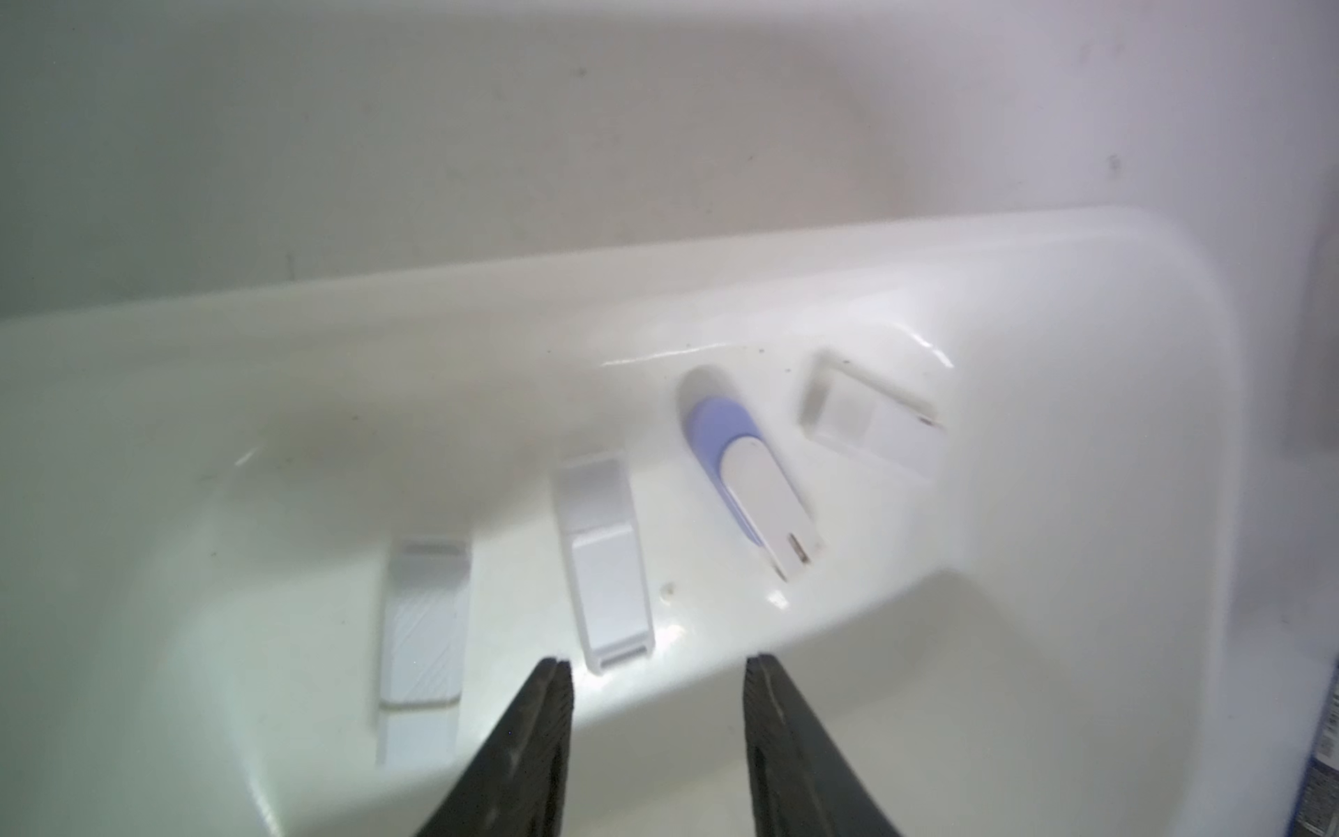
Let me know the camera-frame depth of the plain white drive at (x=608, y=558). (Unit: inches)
It's 5.0 inches away.

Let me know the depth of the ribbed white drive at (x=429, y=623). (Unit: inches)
It's 4.6 inches away.

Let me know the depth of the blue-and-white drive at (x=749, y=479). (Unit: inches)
It's 5.3 inches away.

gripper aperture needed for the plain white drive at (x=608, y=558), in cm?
Something like 2.1 centimeters.

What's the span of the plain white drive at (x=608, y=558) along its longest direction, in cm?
It comes to about 5.7 centimeters.

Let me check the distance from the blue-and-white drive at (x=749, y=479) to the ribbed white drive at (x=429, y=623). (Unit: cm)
It comes to 9.0 centimeters.

